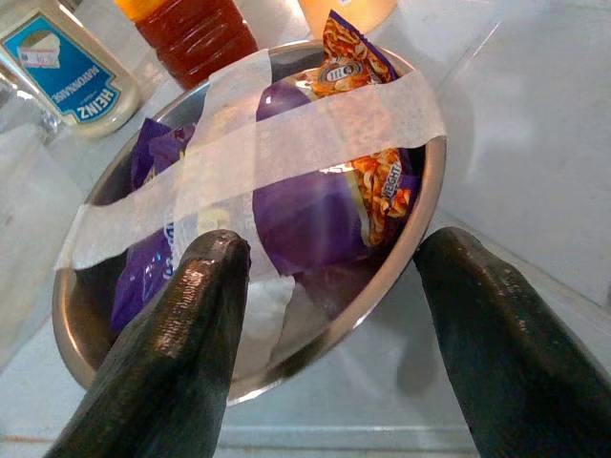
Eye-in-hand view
width of the blue label? Round it. Answer in a sentence.
The width of the blue label is 4 cm.

Roughly how far is the metal dish at [340, 295] from the blue label at [74, 81] in the actual scene? Round it. Answer in a sentence.
The distance of the metal dish at [340, 295] from the blue label at [74, 81] is about 25 cm.

Determine whether the metal dish or the blue label is closer to the camera. Answer in a sentence.
Out of the metal dish and the blue label, closest to the camera is the metal dish.

Please tell me the depth of the purple snack packet at [159, 147] as seen from the camera. Round it. Answer in a sentence.
From the viewpoint of this photo, the purple snack packet at [159, 147] is 18 cm away.

